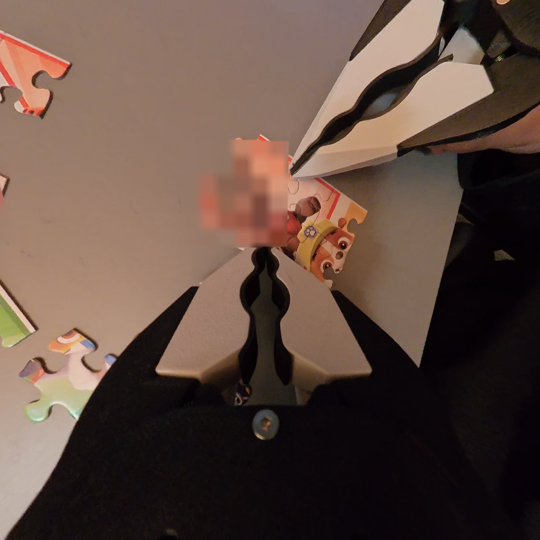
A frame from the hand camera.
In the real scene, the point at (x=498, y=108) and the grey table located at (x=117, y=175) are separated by 20 cm, point to point.
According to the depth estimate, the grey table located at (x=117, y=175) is 14 cm from the camera.
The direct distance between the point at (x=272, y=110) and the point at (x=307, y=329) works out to 16 cm.
